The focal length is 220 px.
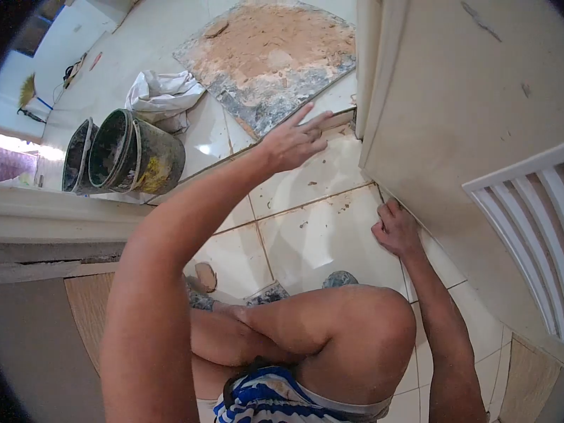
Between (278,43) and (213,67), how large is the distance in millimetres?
192

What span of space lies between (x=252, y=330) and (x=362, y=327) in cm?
25.9

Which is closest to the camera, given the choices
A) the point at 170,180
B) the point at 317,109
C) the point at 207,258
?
the point at 317,109

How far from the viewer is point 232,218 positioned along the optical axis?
549 mm

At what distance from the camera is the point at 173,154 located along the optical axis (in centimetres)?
47.1

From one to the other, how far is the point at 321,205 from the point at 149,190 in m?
0.415

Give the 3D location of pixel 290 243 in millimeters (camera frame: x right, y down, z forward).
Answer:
(19, 75, 504)

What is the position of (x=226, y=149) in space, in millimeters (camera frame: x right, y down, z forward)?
(-131, -144, 484)

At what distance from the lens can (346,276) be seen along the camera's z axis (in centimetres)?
39.5

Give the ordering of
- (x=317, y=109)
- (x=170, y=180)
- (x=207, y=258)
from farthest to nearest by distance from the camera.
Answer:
(x=207, y=258), (x=170, y=180), (x=317, y=109)

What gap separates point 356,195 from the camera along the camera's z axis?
0.468m

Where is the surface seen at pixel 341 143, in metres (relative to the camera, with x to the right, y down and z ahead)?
(0.135, -0.159, 0.475)

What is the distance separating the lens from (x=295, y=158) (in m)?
0.389

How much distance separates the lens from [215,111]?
498mm

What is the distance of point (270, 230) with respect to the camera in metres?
0.519

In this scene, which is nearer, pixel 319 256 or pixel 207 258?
pixel 319 256

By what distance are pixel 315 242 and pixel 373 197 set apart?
0.168 metres

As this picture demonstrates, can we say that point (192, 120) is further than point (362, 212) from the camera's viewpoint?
Yes

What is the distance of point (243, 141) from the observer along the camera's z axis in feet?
1.549

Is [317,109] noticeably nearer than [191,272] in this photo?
Yes

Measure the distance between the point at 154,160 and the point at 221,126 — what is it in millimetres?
182

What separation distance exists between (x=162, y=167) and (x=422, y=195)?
1.920ft

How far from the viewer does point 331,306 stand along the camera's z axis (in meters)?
0.295
